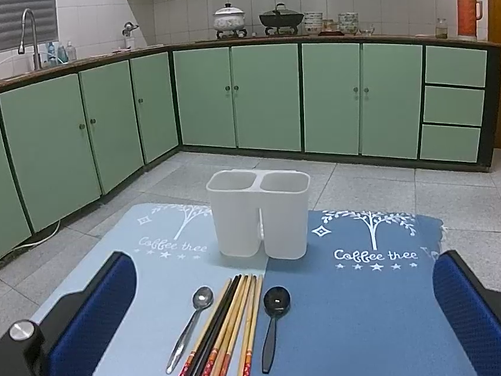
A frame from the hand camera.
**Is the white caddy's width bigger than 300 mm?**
nope

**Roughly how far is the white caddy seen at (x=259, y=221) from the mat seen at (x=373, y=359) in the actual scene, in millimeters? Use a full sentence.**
The segment joining the white caddy and the mat has a length of 274 mm.

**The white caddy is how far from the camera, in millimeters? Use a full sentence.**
Looking through the camera, the white caddy is about 552 mm away.

